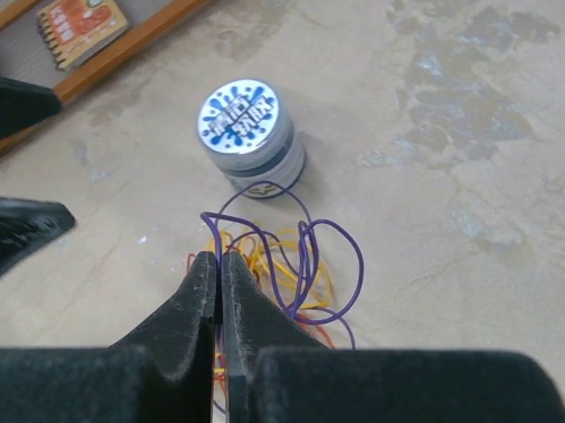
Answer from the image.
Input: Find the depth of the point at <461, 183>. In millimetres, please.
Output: The point at <461, 183> sits about 351 mm away.
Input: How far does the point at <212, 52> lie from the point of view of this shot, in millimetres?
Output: The depth is 457 mm.
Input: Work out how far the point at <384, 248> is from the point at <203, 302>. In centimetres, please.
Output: Straight line: 26.1 cm.
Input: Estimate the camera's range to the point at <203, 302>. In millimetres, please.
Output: Maybe 100 mm.
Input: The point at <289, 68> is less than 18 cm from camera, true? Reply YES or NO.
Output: NO
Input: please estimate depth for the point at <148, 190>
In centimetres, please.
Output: The point at <148, 190> sits about 41.6 cm away.
